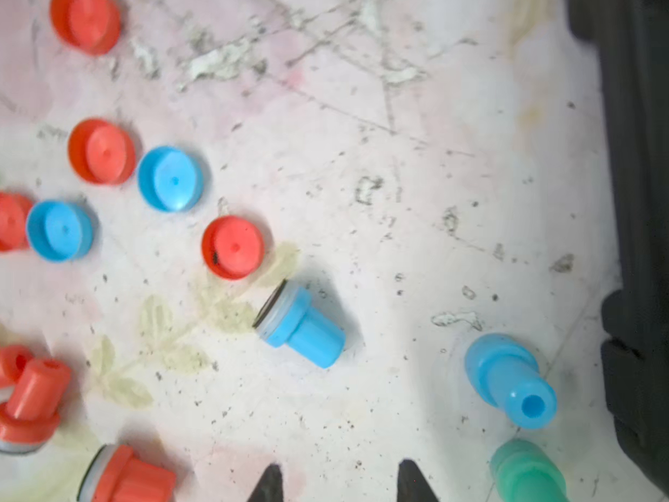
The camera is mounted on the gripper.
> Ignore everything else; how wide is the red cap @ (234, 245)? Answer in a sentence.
That'd be about 0.028 metres.
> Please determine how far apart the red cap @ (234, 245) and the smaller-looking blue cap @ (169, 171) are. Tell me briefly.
Best guess: 0.042 metres.
